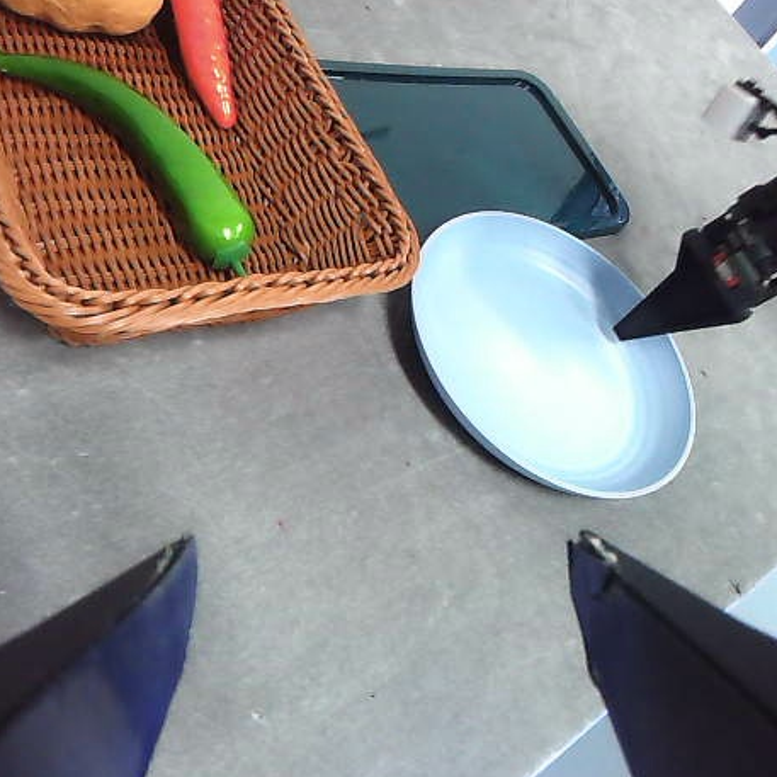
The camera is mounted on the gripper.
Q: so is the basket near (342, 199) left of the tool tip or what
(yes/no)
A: Yes.
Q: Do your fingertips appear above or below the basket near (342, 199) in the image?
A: Below.
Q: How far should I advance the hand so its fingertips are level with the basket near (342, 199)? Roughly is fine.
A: 30 centimeters.
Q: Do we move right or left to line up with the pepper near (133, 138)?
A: Left.
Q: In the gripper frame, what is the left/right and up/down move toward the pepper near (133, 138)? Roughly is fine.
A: Left 12 centimeters, up 6 centimeters.
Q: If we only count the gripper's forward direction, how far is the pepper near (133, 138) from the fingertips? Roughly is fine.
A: 28 centimeters.
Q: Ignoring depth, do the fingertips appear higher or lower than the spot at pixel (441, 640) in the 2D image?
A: Higher.
